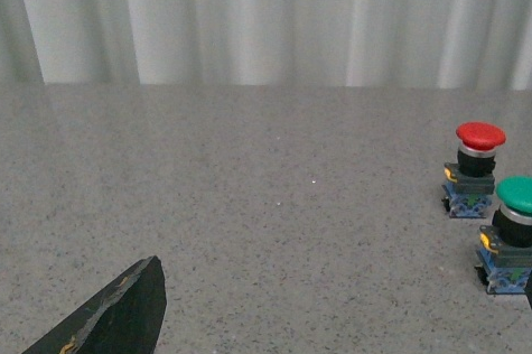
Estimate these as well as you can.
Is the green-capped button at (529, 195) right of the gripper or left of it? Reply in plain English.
Right!
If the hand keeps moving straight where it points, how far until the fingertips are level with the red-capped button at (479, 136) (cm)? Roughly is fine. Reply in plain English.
24 centimetres in the pointing direction.
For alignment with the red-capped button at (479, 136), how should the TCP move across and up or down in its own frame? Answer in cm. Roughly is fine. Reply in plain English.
To center the red-capped button at (479, 136) on the tool axis, the gripper moves 13 centimetres to the right and 8 centimetres down.
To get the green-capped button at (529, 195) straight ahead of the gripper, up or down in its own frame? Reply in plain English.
In the gripper's own frame, the vertical direction toward the green-capped button at (529, 195) is down.
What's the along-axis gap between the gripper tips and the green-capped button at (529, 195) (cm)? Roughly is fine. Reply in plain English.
Close to 15 centimetres.
